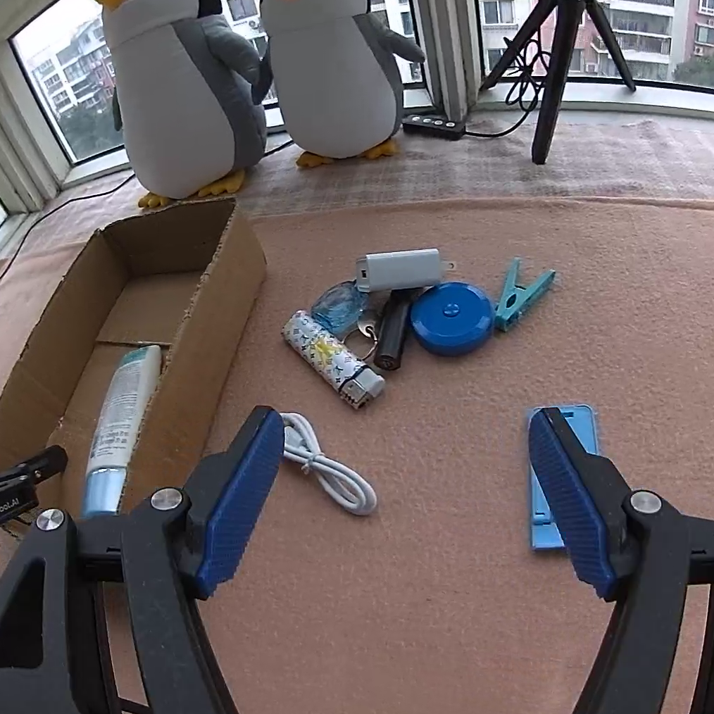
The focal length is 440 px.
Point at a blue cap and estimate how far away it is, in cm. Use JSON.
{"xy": [451, 317], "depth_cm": 26.3}
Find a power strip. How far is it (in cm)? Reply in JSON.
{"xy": [431, 123], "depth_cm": 44.0}
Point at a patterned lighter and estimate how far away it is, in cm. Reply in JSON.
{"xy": [358, 384], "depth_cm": 24.3}
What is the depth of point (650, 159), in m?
0.37
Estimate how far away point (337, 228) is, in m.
0.36
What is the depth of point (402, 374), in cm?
25.7
